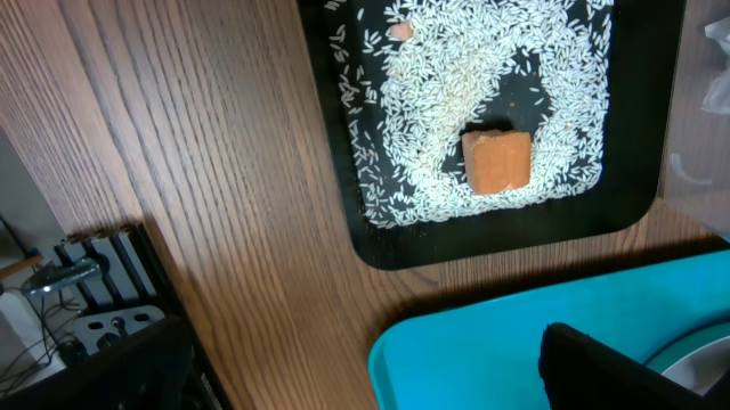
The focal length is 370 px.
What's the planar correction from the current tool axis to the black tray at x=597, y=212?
16.5 cm to the right / 4.7 cm down.

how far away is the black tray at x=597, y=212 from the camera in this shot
~26.3 cm.

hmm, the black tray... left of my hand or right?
Right.

